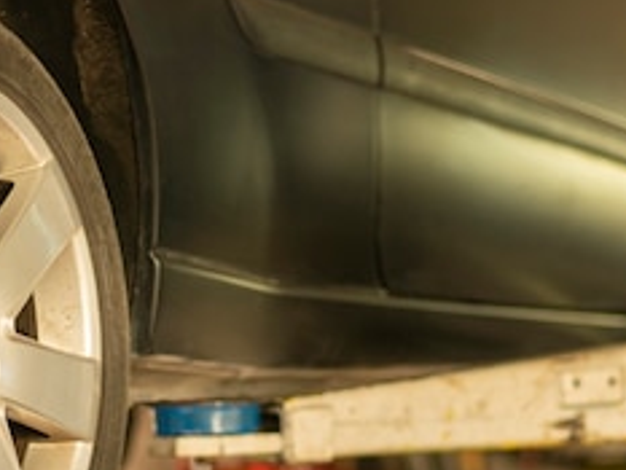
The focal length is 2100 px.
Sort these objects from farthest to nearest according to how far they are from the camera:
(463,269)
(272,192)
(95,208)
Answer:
1. (463,269)
2. (272,192)
3. (95,208)

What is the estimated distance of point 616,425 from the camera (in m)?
2.49

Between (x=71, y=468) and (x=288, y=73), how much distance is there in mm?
532

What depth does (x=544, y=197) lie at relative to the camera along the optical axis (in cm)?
266

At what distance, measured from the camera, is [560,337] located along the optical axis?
281 centimetres

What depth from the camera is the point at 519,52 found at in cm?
259

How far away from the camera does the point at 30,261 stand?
164 centimetres

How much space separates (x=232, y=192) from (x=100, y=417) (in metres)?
0.34

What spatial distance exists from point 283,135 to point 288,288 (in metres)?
0.16

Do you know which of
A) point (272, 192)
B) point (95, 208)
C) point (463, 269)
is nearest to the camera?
point (95, 208)

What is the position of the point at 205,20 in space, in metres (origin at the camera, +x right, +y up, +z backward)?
(-0.10, 0.20, -1.93)

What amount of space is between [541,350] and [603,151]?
0.30 metres

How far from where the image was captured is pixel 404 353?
2.38 metres

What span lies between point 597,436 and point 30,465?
0.97 metres

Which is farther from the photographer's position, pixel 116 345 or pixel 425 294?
pixel 425 294

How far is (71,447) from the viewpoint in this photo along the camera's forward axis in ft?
5.57

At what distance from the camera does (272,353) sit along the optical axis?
2092mm

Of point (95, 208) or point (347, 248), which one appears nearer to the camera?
point (95, 208)

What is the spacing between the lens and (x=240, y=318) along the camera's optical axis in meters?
2.02

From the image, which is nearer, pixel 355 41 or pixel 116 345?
pixel 116 345

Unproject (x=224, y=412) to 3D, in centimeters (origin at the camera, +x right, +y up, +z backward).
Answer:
(-10, -19, -229)

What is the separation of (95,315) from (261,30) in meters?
0.43

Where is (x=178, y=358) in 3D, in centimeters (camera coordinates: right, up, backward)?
(-13, -12, -195)
